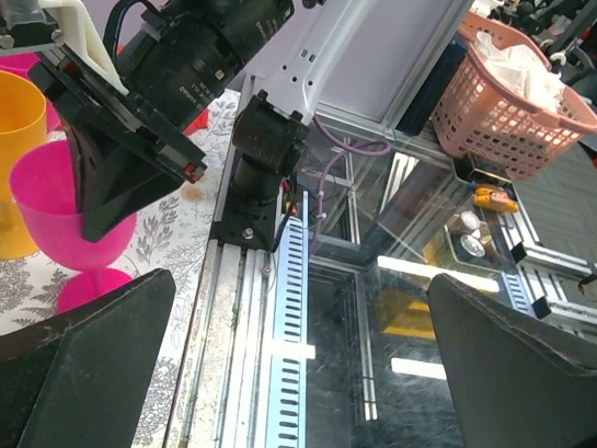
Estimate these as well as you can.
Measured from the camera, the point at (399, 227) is 675 mm away.
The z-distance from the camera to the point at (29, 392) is 74 mm.
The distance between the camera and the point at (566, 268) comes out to 732 mm.
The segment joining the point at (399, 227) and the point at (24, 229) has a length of 503 mm.
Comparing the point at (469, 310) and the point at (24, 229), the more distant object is the point at (24, 229).
